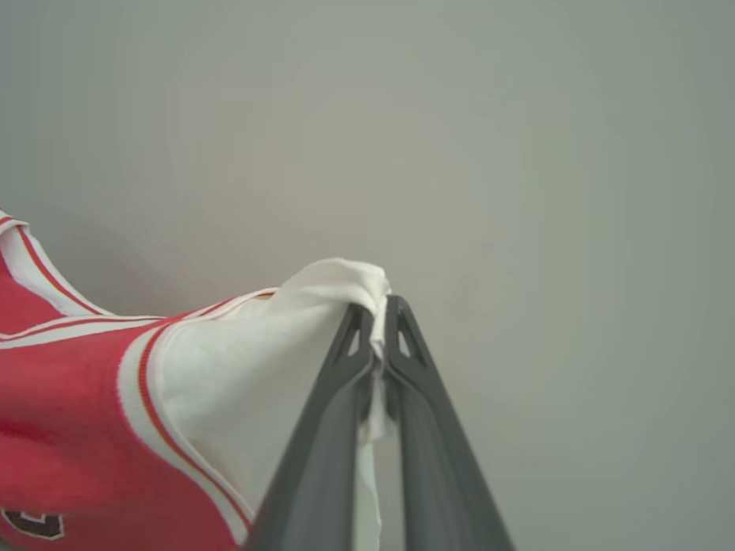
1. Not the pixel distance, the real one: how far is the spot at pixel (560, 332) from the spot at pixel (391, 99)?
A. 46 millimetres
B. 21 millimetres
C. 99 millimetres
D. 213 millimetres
D.
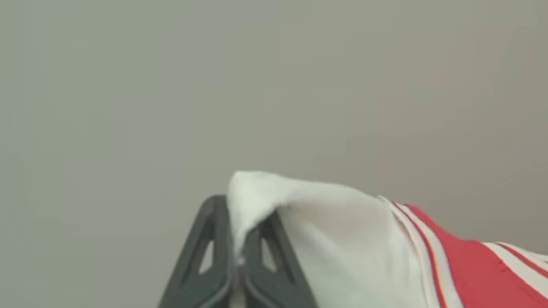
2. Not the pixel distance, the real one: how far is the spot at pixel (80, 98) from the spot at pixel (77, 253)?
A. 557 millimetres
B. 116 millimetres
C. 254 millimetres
B.
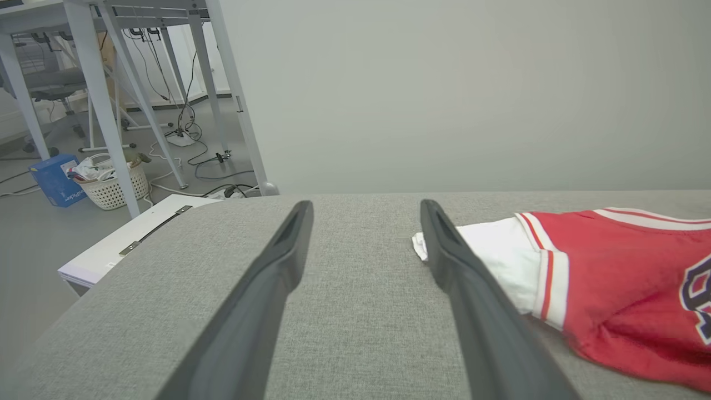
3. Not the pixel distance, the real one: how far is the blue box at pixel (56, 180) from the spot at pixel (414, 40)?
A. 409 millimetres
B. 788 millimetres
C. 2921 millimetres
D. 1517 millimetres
D.
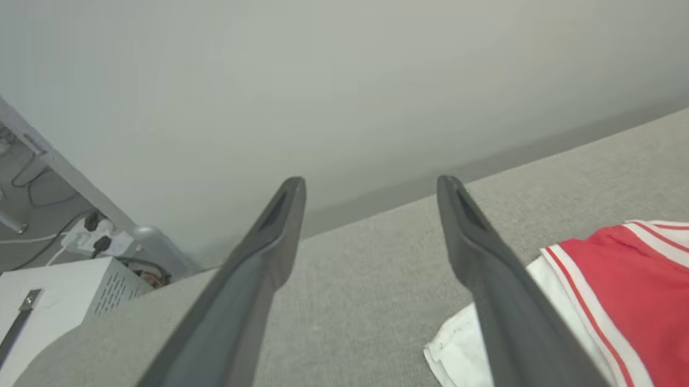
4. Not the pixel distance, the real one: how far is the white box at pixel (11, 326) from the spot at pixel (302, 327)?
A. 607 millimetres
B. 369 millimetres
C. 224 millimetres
A.
